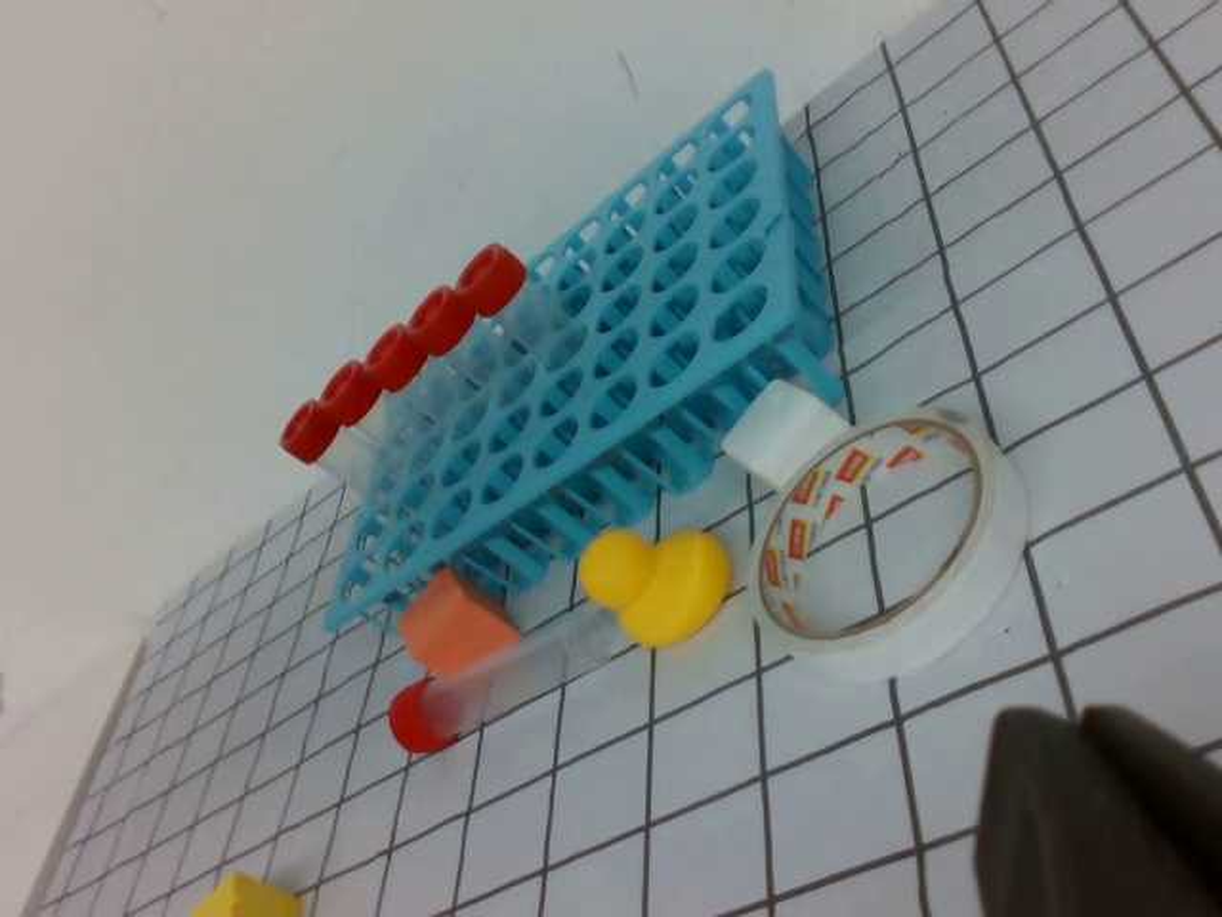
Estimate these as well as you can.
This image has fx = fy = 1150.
**Set the gripper width for the orange block at column 455, row 625: how wide is it? [centimeters] Digits only.**
3.6

**From the camera's point of view, which is nearer: the orange block at column 455, row 625 or the tape roll at column 898, row 640?**
tape roll

